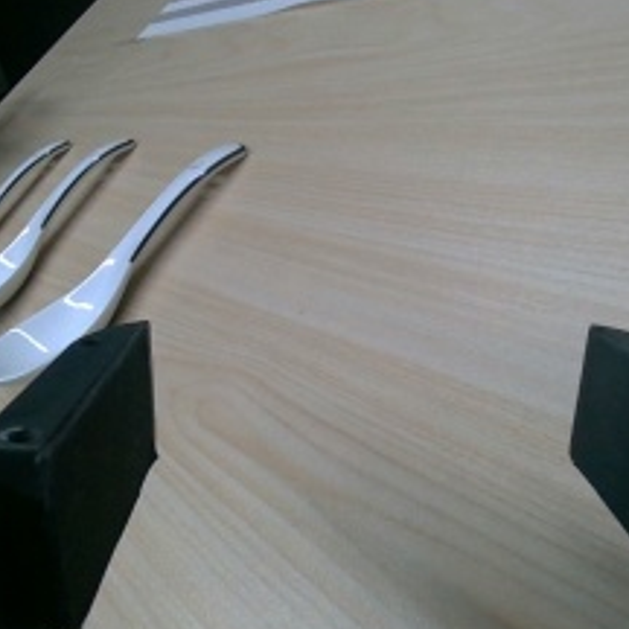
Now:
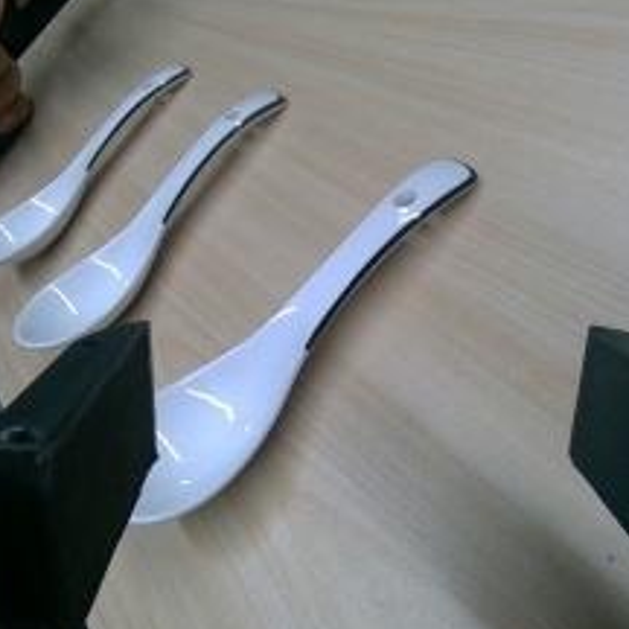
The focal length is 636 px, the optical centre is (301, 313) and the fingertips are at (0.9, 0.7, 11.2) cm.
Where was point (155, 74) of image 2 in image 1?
[42, 149]
